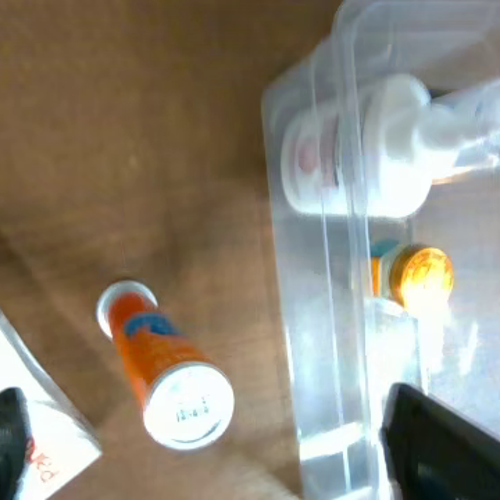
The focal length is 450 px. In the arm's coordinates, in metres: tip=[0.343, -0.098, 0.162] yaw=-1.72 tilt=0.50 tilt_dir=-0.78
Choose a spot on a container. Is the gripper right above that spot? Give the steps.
Container: at (485, 356)
Spot straight below the gripper: (151, 338)
Gap right in the picture ~ 0.295 m
Gap up in the picture ~ -0.064 m
Picture right, in the arm's axes = (cos(yaw), sin(yaw)) = (cos(-1.72), sin(-1.72)) = (-0.149, -0.989)
Picture up, in the arm's axes = (-sin(yaw), cos(yaw)) = (0.989, -0.149)
Move = gap right * picture right + gap up * picture up = 0.295 * (-0.149, -0.989) + (-0.064) * (0.989, -0.149) = (-0.107, -0.282) m
New position = tip + move = (0.343, -0.098) + (-0.107, -0.282) = (0.236, -0.380) m
Length of the move = sqrt((-0.107)**2 + (-0.282)**2) = 0.302 m
Lined up (within 0.02 m)? 0.302 >= 0.02, so no
